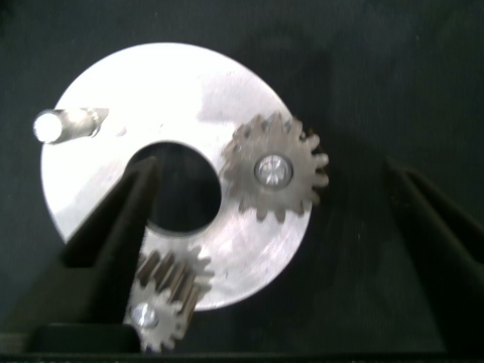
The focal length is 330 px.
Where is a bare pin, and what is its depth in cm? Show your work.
Pixel: (64, 123)
Endpoints: (33, 128), (101, 124)
Apparent size = √((101 − 33)² + (128 − 124)²) = 68 px
Physical size ≈ 3.0 cm
Distance = focal length × physical size / apparent size = 330 × 3.0 / 68 = 14.6 cm
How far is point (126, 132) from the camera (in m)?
0.157
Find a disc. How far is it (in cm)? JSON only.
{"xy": [94, 187], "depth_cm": 16.7}
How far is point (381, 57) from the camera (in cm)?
14.1
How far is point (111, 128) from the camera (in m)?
0.157
